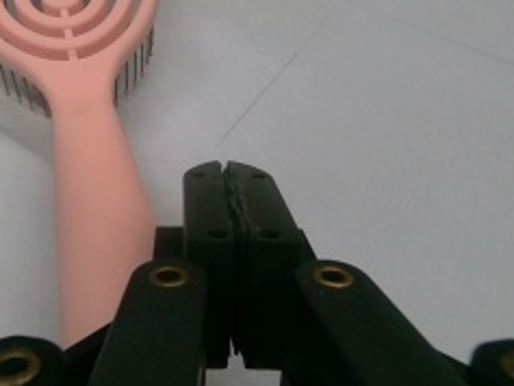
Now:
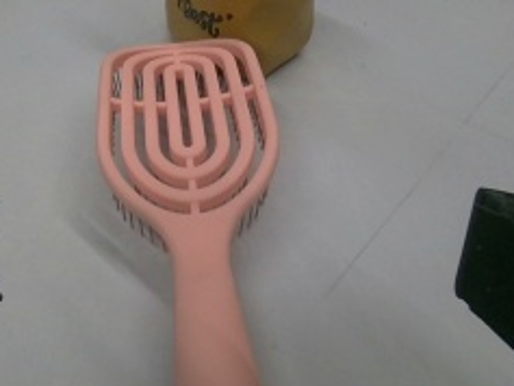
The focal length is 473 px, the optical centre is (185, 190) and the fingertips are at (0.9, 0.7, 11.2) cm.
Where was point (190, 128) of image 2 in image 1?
out of view
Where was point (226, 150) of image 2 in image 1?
[103, 0]
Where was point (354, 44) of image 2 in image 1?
out of view
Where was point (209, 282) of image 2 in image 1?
[89, 117]
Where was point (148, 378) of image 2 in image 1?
[34, 233]
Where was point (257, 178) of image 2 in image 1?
[136, 22]
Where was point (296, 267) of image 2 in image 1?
[187, 122]
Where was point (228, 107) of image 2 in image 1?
out of view
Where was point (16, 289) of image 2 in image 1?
out of view
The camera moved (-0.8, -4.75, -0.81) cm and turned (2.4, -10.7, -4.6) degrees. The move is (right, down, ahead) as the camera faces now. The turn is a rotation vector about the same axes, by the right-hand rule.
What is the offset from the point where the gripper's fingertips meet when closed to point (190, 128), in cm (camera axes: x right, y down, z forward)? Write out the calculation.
Same point in image 1: out of view, so can't triangulate
Depth ≈ 19.4 cm
Right of the camera = (x - centre x) * depth / focal length = (190 - 185) * 19.4 / 473 = 0.2 cm
Down from the camera = (y - centre y) * depth / focal length = (128 - 190) * 19.4 / 473 = -2.5 cm
From the fingertips = (right, down, depth) - fingertips = (0.2, -2.5, 19.4) - (0.9, 0.7, 11.2) = (-0.7, -3.2, 8.2) cm
If I closed now, would that point be between the fingertips? no
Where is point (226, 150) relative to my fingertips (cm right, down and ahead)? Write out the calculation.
Same point in image 1: (103, 0)
Lens distortion: small
Corrected for the turn = (103, 0) rotated by (-2.4, 10.7, 4.6) degrees = (207, 22)
Shift in y = 22 - 150 = -128 px
Pixels from centre = 22 - 190 = -168 px
Depth = (focal length * move down - pixels from centre * move ahead) / shift = (473 * (-4.75) - (-168) * (-0.81)) / (-128) = (-2246.75 - 136.08) / (-128) = -2382.83 / (-128) = 18.6 cm
Right of the camera = (x - centre x) * depth / focal length = (226 - 185) * 18.6 / 473 = 1.6 cm
Down from the camera = (y - centre y) * depth / focal length = (150 - 190) * 18.6 / 473 = -1.6 cm
From the fingertips = (right, down, depth) - fingertips = (1.6, -1.6, 18.6) - (0.9, 0.7, 11.2) = (0.7, -2.3, 7.4) cm
If I closed now, would that point be between the fingertips? no
